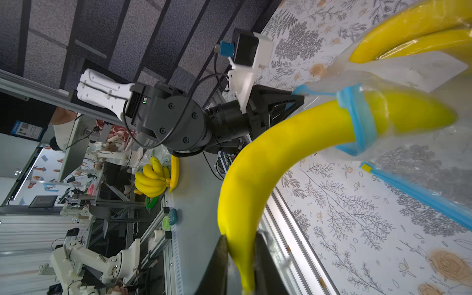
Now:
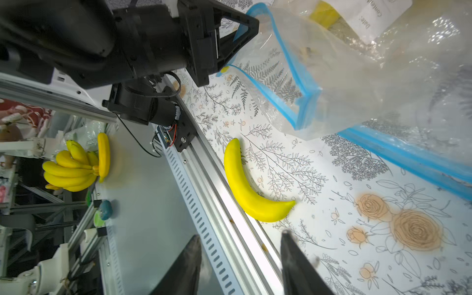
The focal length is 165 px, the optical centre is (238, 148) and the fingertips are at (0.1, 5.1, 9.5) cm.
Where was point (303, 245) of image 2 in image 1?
[366, 290]
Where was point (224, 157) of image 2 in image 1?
[283, 189]
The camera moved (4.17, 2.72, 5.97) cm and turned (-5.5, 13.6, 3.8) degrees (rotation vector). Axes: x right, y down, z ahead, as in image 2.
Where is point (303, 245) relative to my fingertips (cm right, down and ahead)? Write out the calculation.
In image 1: (366, 290)
Lens distortion: small
Corrected for the turn = (366, 290) rotated by (5.5, -13.6, -3.8) degrees = (313, 243)
Disparity in x = 313 − 303 = 10 px
Pixels from centre = 313 − 238 = 75 px
Depth = (focal length × move right − pixels from centre × move ahead) ÷ disparity = (165 × 4.17 − 75 × 5.97) ÷ 10 = (688.05 − 447.75) ÷ 10 = 240.3 ÷ 10 = 24.0 cm
Right of the camera ≈ 9.5 cm
Down from the camera ≈ 13.1 cm
From the fingertips = (right, down, depth) − fingertips = (9.5, 13.1, 24.0) − (0.1, 5.1, 9.5) = (9.4, 8.0, 14.5) cm
Between the fingers? no
